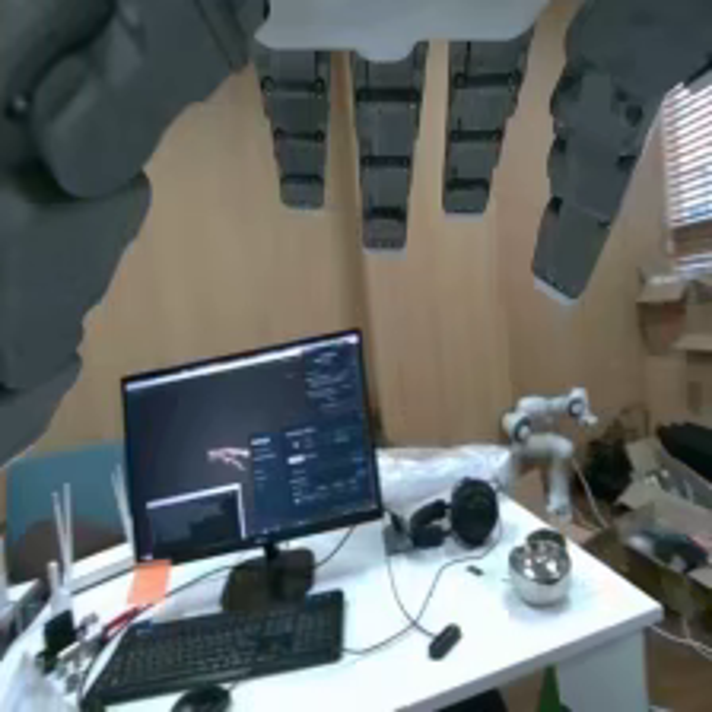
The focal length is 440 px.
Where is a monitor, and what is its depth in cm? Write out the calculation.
Position in the image: (252, 449)
Edge pixels: (127, 475), (367, 424)
Apparent size = √((367 − 127)² + (475 − 424)²) = 245 px
Physical size ≈ 53.2 cm
Distance = focal length × physical size ÷ apparent size = 440 × 53.2 ÷ 245 = 95.5 cm
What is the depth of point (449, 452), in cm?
115.3
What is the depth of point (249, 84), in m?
2.658
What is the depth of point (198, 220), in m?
2.613
